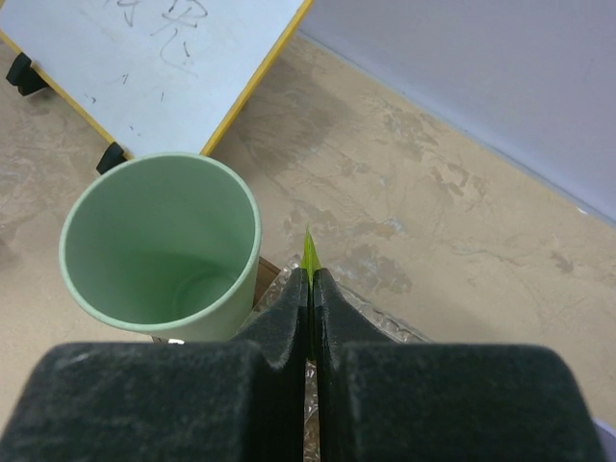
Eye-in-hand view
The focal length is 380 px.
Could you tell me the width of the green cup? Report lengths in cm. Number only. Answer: 8.6
